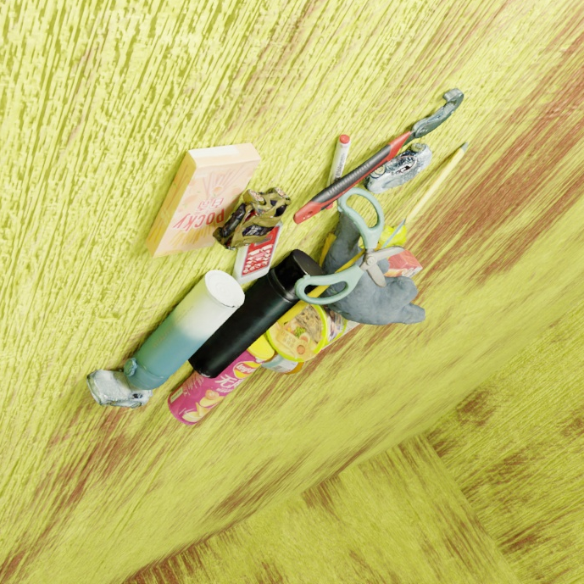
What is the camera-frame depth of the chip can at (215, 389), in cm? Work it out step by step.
Opposite edges: (173, 416), (264, 336)
Actual size across the view ≈ 20.5 cm
Size in the image = √((264 - 173)² + (416 - 336)²) = 121 px
Focal length ≈ 780 px
Depth = focal length × actual size / size in the image = 780 × 20.5 / 121 = 132.1 cm
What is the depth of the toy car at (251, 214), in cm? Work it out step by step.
Opposite edges: (276, 187), (230, 249)
Actual size across the view ≈ 9.1 cm
Size in the image = √((276 - 230)² + (249 - 187)²) = 77 px
Depth = focal length × actual size / size in the image = 780 × 9.1 / 77 = 92.2 cm
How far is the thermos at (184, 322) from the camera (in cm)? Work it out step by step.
Opposite edges: (234, 279), (131, 385)
Actual size across the view ≈ 20.8 cm
Size in the image = √((234 - 131)² + (385 - 279)²) = 148 px
Depth = focal length × actual size / size in the image = 780 × 20.8 / 148 = 109.6 cm
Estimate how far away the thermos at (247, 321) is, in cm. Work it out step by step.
Opposite edges: (193, 369), (312, 258)
Actual size across the view ≈ 24.6 cm
Size in the image = √((312 - 193)² + (369 - 258)²) = 163 px
Depth = focal length × actual size / size in the image = 780 × 24.6 / 163 = 117.7 cm
